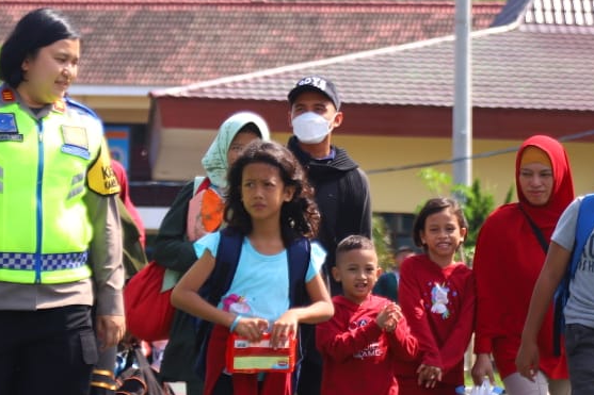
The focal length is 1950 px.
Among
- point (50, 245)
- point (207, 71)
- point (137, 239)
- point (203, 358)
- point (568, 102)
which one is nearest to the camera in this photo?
point (50, 245)

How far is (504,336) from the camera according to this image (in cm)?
843

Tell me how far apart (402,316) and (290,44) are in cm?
3227

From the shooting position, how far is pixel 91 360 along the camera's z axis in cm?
660

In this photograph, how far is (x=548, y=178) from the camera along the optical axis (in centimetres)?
835

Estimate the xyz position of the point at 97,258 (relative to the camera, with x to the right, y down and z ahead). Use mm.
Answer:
(-685, 209, 6703)

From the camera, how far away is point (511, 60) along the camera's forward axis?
30954mm

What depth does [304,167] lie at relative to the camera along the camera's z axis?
857cm

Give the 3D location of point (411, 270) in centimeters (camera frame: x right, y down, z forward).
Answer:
(50, 32, 849)

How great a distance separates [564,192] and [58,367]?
9.29 ft

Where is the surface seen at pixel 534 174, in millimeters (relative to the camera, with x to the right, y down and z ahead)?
(1018, -100, 8353)

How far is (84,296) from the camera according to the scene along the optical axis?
658 cm

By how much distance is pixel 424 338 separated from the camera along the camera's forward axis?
831 centimetres

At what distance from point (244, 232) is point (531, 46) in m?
24.7

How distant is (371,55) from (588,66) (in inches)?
137

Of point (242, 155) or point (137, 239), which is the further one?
point (137, 239)

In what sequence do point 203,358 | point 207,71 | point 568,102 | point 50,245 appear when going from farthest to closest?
point 207,71, point 568,102, point 203,358, point 50,245

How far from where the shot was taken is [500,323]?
844cm

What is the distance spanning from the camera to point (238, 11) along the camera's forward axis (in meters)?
42.0

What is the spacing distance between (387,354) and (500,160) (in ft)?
77.3

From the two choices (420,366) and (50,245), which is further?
(420,366)

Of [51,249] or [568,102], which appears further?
[568,102]

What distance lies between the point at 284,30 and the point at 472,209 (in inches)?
696
